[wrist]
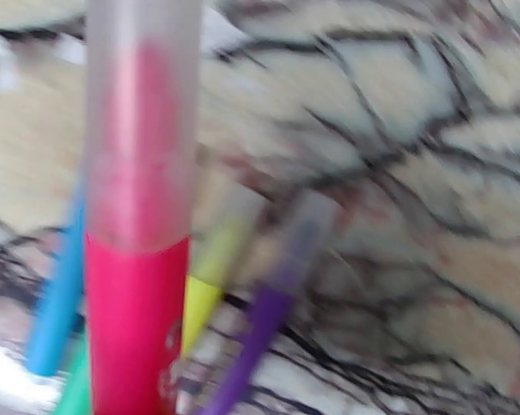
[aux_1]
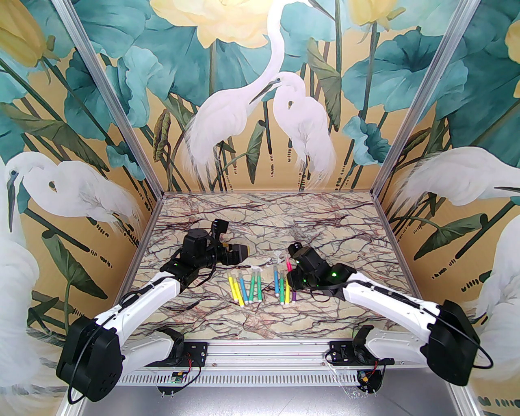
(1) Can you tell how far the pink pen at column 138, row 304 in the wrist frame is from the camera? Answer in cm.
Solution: Roughly 6.9cm.
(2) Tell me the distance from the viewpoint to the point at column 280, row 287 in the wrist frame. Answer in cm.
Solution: Looks like 18.5cm.
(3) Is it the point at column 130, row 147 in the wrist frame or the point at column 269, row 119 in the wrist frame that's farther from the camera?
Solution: I think the point at column 269, row 119 in the wrist frame.
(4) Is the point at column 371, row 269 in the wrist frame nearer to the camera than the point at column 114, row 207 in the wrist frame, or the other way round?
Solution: That would be the point at column 114, row 207 in the wrist frame.
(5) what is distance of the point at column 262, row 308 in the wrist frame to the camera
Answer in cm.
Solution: 17.6cm or so.
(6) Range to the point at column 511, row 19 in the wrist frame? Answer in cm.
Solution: The point at column 511, row 19 in the wrist frame sits about 19.3cm away.
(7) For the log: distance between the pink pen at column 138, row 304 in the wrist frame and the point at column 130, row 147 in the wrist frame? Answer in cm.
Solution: They're about 2.2cm apart.
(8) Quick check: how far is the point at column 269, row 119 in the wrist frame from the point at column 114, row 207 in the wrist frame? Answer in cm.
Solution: Roughly 13.2cm in a straight line.
